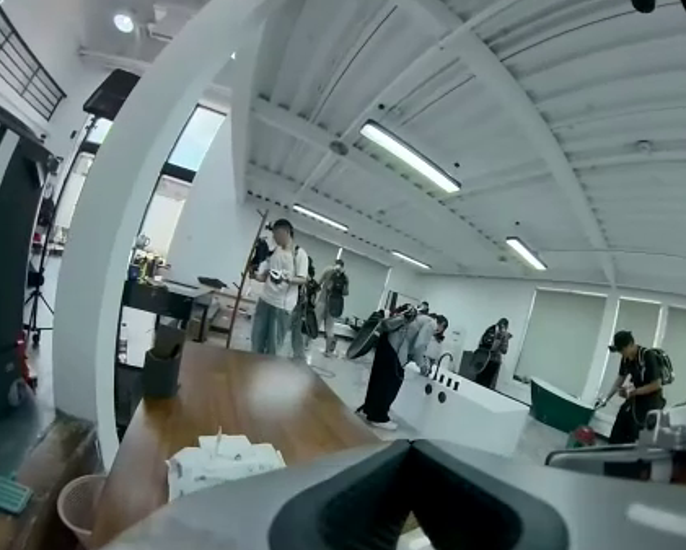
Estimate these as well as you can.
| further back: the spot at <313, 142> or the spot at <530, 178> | The spot at <313, 142>. |
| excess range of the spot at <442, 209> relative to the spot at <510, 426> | 1.76 meters. |
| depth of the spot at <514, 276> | 3.97 meters. |
